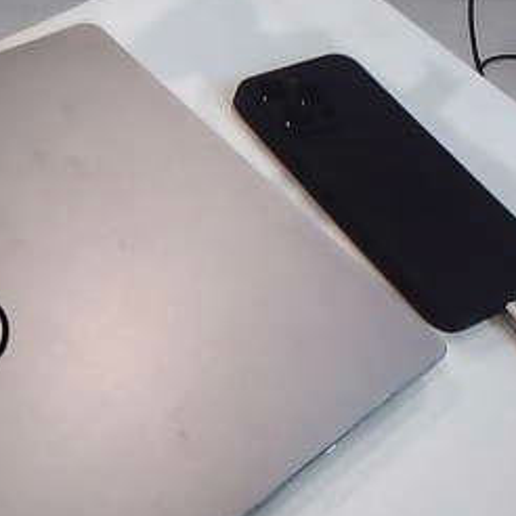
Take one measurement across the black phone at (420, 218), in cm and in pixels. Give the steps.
Real size ≈ 16.1 cm
Edge pixels: (274, 71), (505, 303)
Size in pixels = √((505 − 274)² + (303 − 71)²) = 327 px
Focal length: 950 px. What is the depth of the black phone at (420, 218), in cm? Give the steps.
Distance = focal length × real size ÷ size in pixels = 950 × 16.1 ÷ 327 = 46.8 cm
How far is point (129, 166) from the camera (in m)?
0.405
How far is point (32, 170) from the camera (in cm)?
39.1
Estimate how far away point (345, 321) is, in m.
0.378
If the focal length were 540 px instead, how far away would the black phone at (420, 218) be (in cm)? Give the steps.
Distance = focal length × real size ÷ size in pixels = 540 × 16.1 ÷ 327 = 26.6 cm
